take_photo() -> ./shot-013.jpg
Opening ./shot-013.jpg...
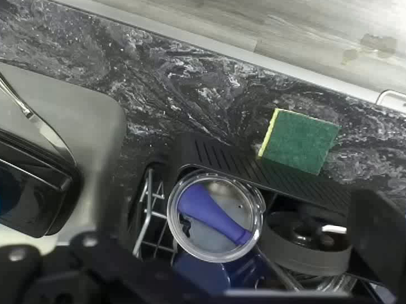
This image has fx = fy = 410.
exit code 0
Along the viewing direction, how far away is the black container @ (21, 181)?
~0.625 m.

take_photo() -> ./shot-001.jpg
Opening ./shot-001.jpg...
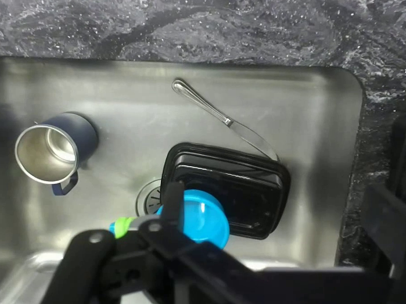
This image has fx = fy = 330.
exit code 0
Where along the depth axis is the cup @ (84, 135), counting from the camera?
~0.516 m.

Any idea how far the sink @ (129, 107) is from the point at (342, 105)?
~0.330 m.

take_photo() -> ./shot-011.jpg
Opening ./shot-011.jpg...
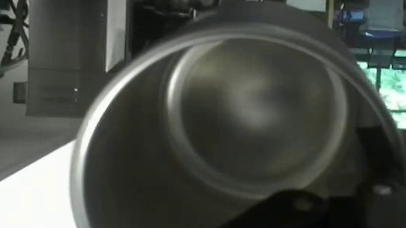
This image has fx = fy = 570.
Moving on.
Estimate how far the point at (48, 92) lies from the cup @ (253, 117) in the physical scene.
~1.250 m.

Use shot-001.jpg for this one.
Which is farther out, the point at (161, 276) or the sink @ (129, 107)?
The sink @ (129, 107).

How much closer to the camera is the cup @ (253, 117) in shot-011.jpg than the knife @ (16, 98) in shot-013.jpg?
0.398 m.

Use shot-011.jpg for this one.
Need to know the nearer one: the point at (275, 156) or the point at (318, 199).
The point at (318, 199).

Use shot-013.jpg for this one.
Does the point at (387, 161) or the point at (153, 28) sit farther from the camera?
The point at (387, 161).

